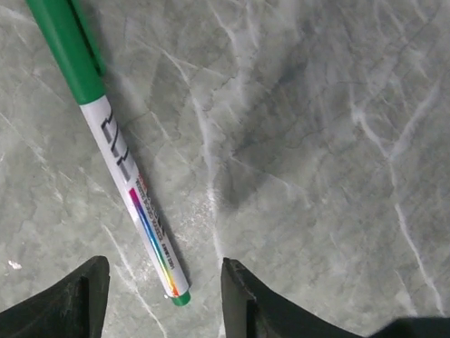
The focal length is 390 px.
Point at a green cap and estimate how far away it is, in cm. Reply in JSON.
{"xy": [83, 58], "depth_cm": 12.8}
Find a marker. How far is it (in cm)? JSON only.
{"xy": [53, 23], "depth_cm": 12.1}
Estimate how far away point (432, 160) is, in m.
0.149
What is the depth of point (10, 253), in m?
0.184
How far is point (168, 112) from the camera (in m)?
0.144
